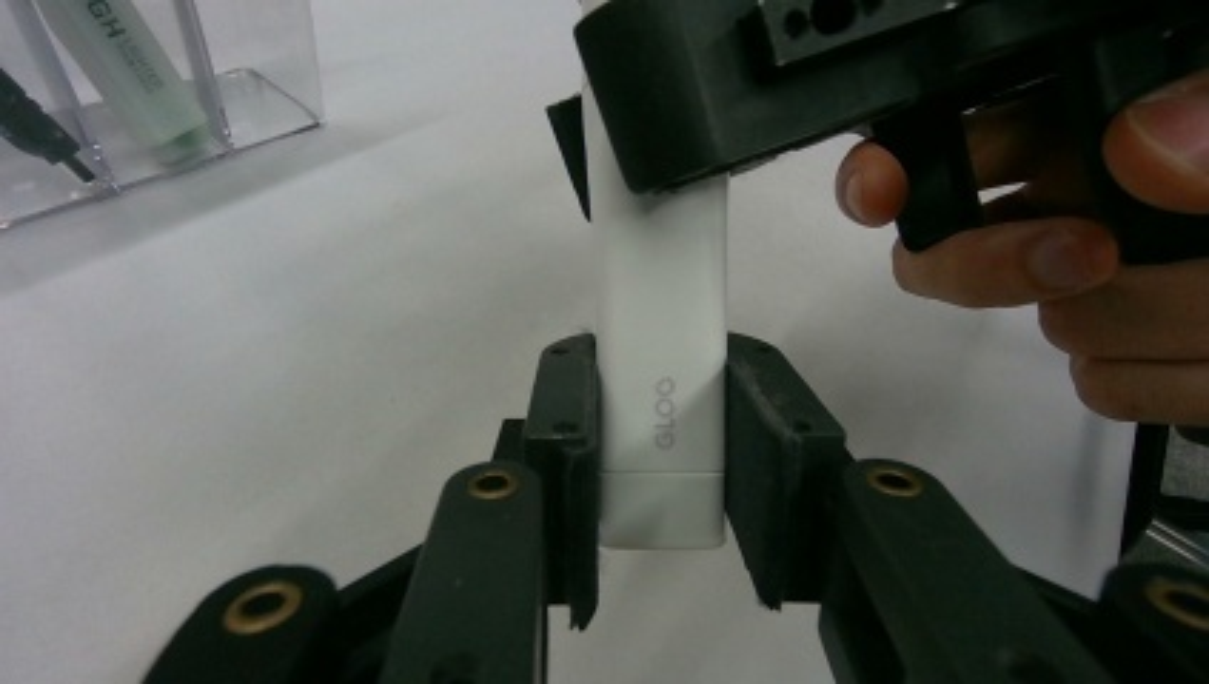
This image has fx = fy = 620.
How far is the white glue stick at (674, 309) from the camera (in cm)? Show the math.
Physical span ≈ 1.6 cm
Edge pixels: (599, 313), (722, 308)
Span in pixels = √((722 - 599)² + (313 - 308)²) = 123 px
Distance from the camera = focal length · physical span / span in pixels = 620 · 1.6 / 123 = 8.1 cm
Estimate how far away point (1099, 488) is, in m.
0.208
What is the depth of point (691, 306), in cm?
7.8
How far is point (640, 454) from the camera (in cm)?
8.0
